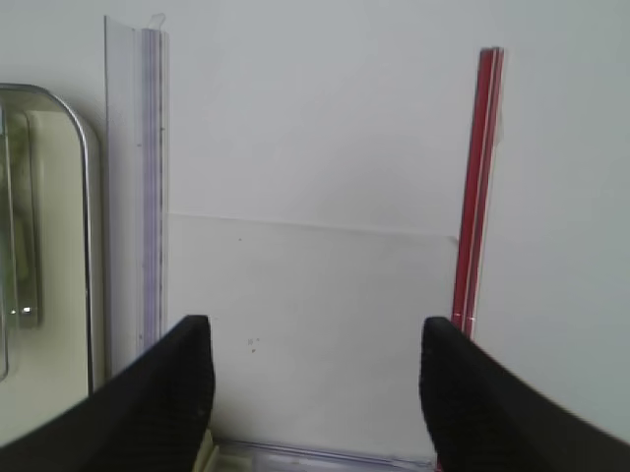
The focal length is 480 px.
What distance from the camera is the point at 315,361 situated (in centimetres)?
25.9

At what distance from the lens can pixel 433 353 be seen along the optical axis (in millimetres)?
107

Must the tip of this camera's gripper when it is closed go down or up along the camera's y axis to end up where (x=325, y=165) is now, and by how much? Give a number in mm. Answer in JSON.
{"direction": "up", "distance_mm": 61}

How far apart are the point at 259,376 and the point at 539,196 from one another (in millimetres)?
172

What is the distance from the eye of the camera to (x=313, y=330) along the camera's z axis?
0.26m

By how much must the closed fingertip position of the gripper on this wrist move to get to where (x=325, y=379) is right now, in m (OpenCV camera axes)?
(0.004, 0.052, 0.140)

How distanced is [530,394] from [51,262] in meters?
0.26

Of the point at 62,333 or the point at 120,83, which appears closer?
the point at 120,83

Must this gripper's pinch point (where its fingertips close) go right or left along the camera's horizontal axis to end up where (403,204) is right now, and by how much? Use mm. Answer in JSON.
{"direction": "right", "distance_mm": 43}

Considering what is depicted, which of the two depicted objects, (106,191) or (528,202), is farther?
(106,191)

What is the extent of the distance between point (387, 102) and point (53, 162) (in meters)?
0.18

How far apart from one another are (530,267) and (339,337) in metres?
0.10

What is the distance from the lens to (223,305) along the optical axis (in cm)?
26.0

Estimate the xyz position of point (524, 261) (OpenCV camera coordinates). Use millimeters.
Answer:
(101, 20, 237)

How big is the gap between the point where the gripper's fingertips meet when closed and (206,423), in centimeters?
3.0

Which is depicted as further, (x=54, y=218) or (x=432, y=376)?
(x=54, y=218)

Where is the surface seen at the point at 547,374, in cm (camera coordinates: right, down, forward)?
(11.6, 7.7, 24.5)

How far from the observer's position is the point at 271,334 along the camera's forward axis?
0.26m

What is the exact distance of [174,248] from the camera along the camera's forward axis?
0.846 ft

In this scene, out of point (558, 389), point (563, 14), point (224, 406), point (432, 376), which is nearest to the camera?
point (432, 376)

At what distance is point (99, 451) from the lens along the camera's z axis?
2.57 inches

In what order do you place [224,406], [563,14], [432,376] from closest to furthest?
1. [432,376]
2. [563,14]
3. [224,406]

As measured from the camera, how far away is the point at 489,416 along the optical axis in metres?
0.08

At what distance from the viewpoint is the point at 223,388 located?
0.27 m

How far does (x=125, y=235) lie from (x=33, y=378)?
0.10 metres

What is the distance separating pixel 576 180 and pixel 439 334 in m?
0.16

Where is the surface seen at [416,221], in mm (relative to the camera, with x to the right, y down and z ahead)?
(50, 0, 240)
